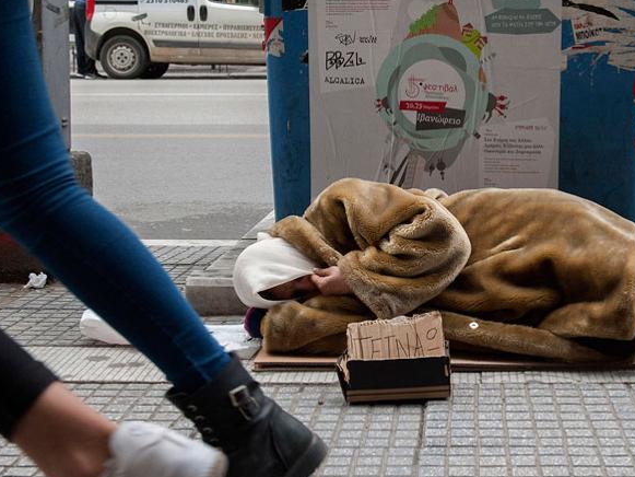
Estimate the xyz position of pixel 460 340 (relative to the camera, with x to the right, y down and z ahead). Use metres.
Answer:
(0.41, 0.30, 3.82)

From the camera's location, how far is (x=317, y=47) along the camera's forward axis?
15.1 ft

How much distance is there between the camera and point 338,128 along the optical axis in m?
4.65

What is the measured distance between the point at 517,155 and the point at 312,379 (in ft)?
4.23

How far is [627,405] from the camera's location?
3389mm

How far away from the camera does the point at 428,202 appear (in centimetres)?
383

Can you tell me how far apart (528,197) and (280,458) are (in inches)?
73.4

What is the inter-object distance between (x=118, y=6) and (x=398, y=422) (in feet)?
53.7

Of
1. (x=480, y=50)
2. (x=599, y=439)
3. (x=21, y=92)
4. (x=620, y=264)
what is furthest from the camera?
(x=480, y=50)

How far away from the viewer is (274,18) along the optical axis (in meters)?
4.64

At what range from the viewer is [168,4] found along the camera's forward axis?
18.7m

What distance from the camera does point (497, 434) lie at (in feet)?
10.4

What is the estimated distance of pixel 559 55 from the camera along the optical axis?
14.8 feet

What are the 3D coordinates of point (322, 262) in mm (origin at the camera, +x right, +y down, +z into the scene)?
(16, 69, 3903)

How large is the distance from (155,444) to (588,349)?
84.0 inches

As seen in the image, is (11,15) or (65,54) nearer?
(11,15)

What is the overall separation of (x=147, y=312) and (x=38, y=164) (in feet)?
0.95

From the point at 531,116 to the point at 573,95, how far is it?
16 centimetres

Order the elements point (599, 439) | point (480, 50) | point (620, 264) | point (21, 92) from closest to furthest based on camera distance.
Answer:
point (21, 92) → point (599, 439) → point (620, 264) → point (480, 50)

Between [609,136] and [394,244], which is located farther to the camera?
[609,136]

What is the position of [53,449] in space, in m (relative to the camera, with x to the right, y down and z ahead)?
(-0.36, 0.29, 1.83)

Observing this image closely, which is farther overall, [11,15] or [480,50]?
[480,50]

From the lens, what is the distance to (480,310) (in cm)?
386
